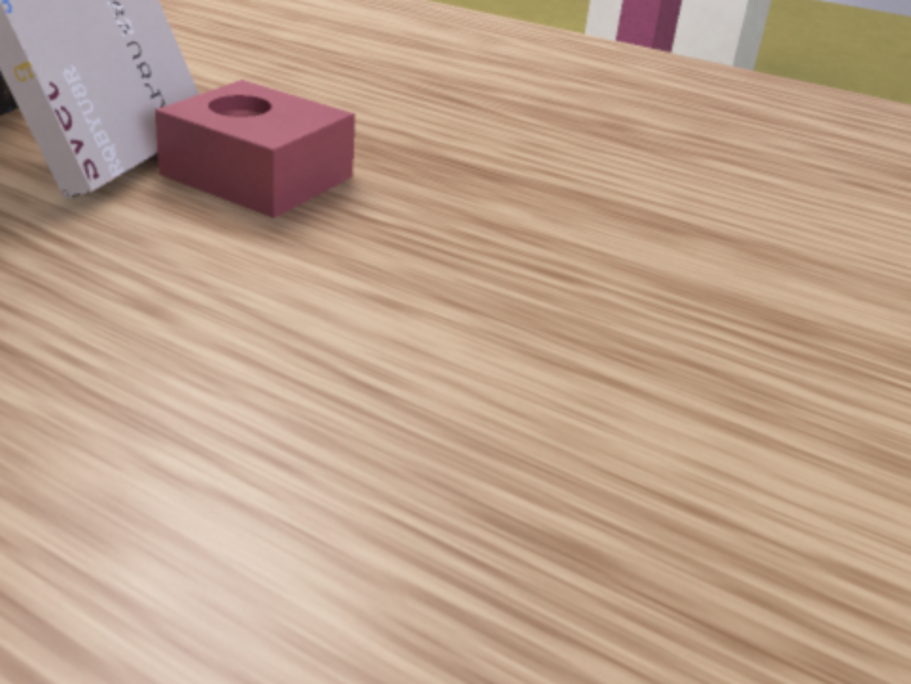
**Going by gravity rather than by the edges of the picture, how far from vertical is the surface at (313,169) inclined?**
~0°

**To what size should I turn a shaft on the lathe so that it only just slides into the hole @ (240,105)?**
~2.7 centimetres

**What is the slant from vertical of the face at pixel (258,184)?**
~0°

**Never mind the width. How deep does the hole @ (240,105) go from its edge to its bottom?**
~0.7 centimetres

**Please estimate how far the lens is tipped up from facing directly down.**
~57°

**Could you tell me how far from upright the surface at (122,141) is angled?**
~26°

